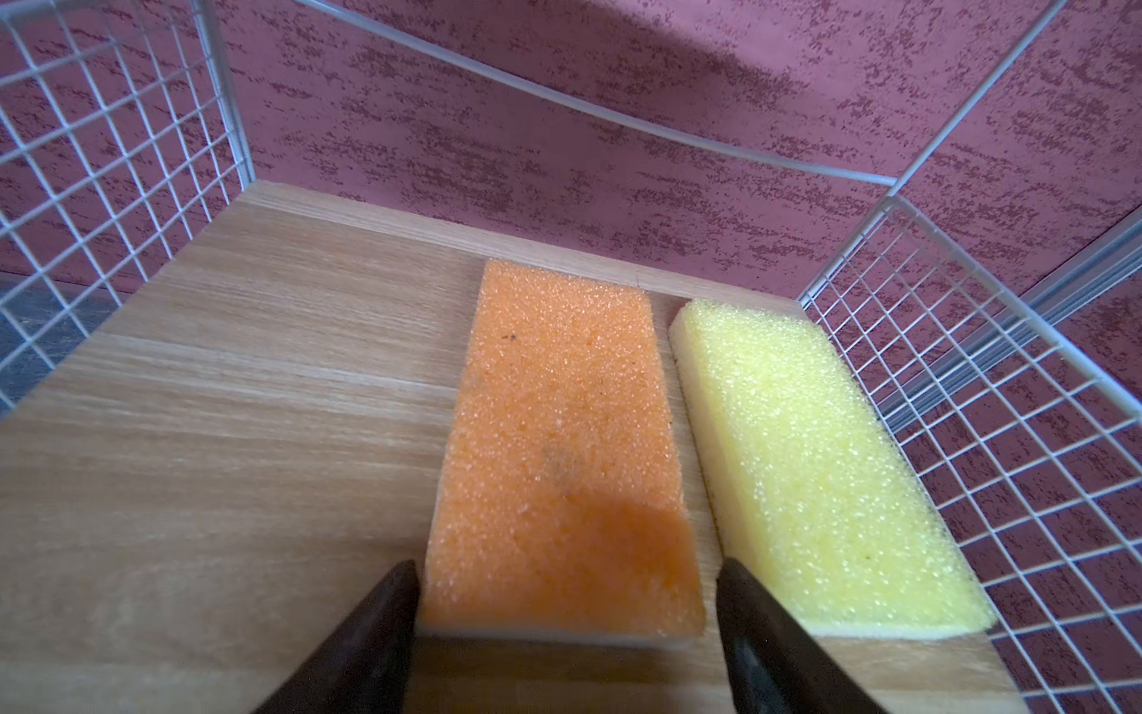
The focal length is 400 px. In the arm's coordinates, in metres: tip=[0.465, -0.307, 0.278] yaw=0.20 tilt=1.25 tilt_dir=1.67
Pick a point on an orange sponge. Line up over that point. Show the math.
Orange sponge: at (561, 541)
Where the gripper would land: (563, 587)
Gap right in the image ≈ -0.001 m
Gap up in the image ≈ 0.008 m
Image right, in the arm's axes = (cos(yaw), sin(yaw)) = (cos(0.20), sin(0.20)) = (0.980, 0.199)
Image up, in the arm's axes = (-sin(yaw), cos(yaw)) = (-0.199, 0.980)
Move = gap right × image right + gap up × image up = -0.001 × (0.980, 0.199) + 0.008 × (-0.199, 0.980) = (-0.003, 0.008) m
Target = tip + move = (0.465, -0.307) + (-0.003, 0.008) = (0.462, -0.299) m
Distance to move = √((-0.003)² + 0.008²) = 0.009 m
Lined up before moving (within 0.02 m)? 0.009 < 0.02, so yes
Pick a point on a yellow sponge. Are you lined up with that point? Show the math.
Yellow sponge: at (827, 516)
Where the gripper would land: (563, 587)
Gap right in the image ≈ 0.082 m
Gap up in the image ≈ 0.021 m
Image right, in the arm's axes = (cos(yaw), sin(yaw)) = (cos(0.20), sin(0.20)) = (0.980, 0.199)
Image up, in the arm's axes = (-sin(yaw), cos(yaw)) = (-0.199, 0.980)
Move = gap right × image right + gap up × image up = 0.082 × (0.980, 0.199) + 0.021 × (-0.199, 0.980) = (0.076, 0.037) m
Target = tip + move = (0.465, -0.307) + (0.076, 0.037) = (0.541, -0.270) m
Distance to move = √(0.076² + 0.037²) = 0.085 m
Lined up (within 0.02 m)? 0.085 ≥ 0.02, so no
